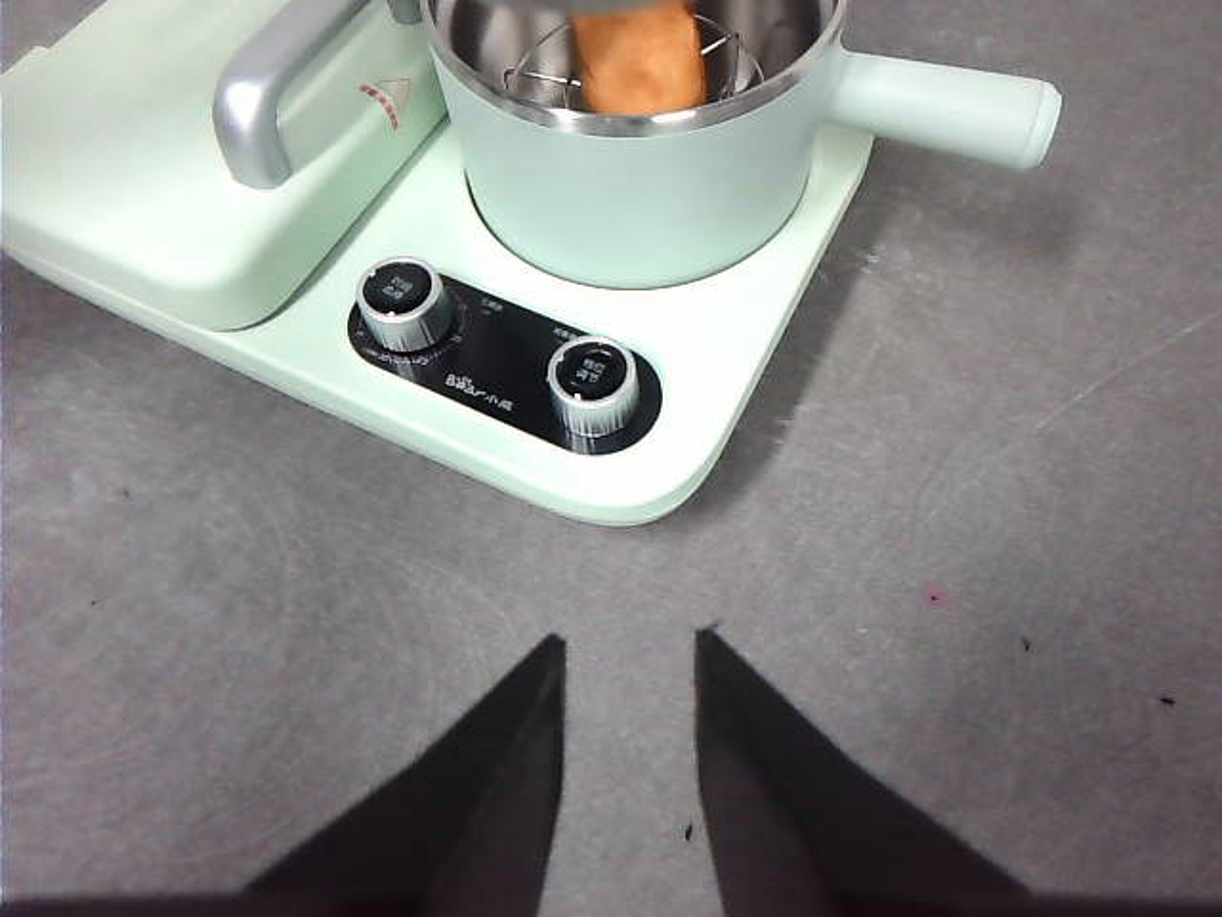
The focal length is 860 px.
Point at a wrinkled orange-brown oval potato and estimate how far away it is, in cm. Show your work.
Location: (642, 67)
Endpoints: (581, 69), (699, 51)
Apparent size = √((699 − 581)² + (69 − 51)²) = 119 px
Physical size ≈ 4.6 cm
Distance = focal length × physical size ÷ apparent size = 860 × 4.6 ÷ 119 = 33.2 cm
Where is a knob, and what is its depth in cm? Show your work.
Location: (405, 306)
Endpoints: (383, 262), (427, 349)
Apparent size = √((427 − 383)² + (349 − 262)²) = 97 px
Physical size ≈ 3.7 cm
Distance = focal length × physical size ÷ apparent size = 860 × 3.7 ÷ 97 = 32.8 cm
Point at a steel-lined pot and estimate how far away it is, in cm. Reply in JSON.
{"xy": [617, 201], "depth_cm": 31.3}
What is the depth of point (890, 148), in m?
0.465
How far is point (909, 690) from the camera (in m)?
0.329
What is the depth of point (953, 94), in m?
0.312
